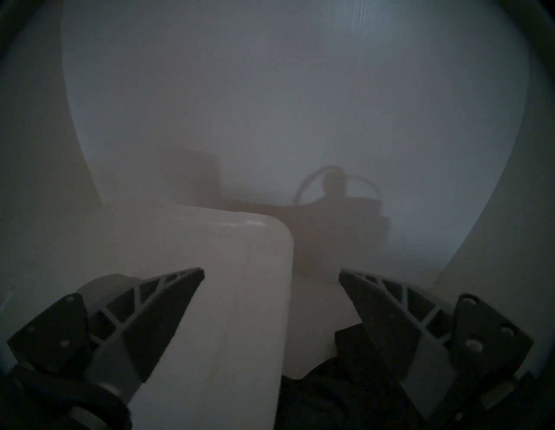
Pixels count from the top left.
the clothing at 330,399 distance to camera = 219 millimetres
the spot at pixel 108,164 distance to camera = 521 millimetres
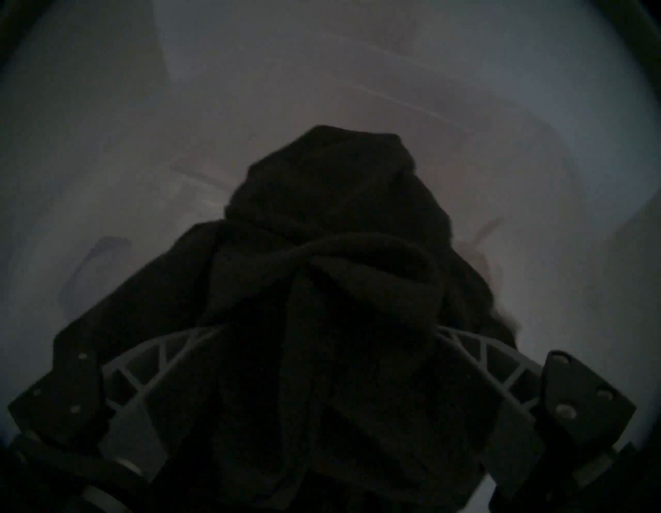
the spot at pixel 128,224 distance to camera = 338 millimetres
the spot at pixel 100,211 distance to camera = 345 millimetres
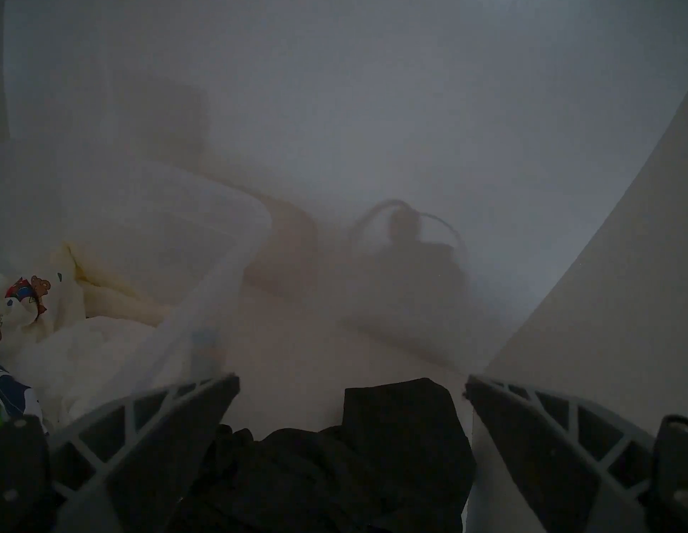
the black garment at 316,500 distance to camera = 237 millimetres
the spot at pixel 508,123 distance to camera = 326 millimetres
